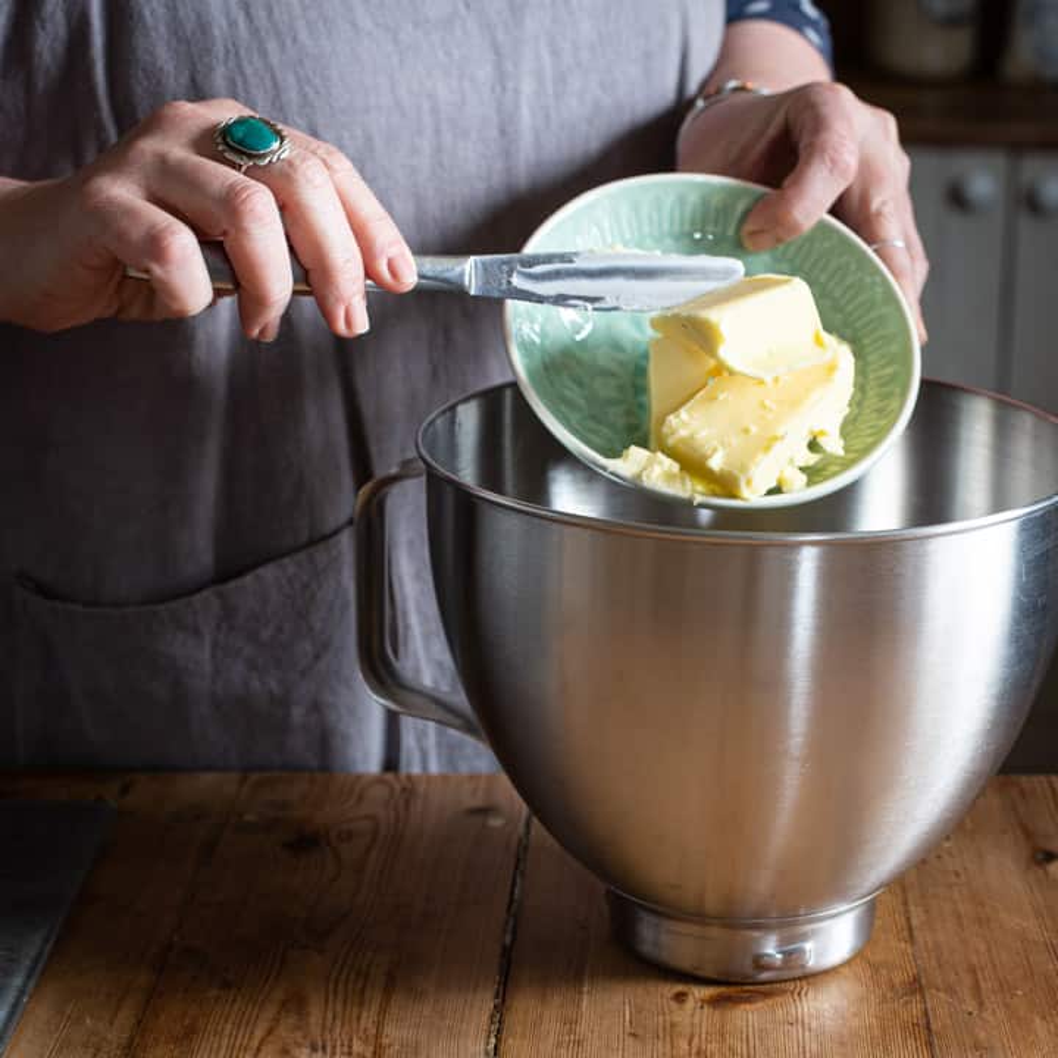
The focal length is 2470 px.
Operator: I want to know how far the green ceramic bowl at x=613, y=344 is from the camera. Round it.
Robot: 0.94 m
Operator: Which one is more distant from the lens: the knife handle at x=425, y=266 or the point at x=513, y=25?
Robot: the point at x=513, y=25
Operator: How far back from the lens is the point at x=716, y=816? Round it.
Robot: 0.78 m
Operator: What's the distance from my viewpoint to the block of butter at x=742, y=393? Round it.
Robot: 0.86 m
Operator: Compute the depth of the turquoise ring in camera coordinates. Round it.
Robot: 0.82 m
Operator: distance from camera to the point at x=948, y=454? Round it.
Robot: 0.91 m
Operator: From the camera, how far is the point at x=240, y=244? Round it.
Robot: 0.79 m
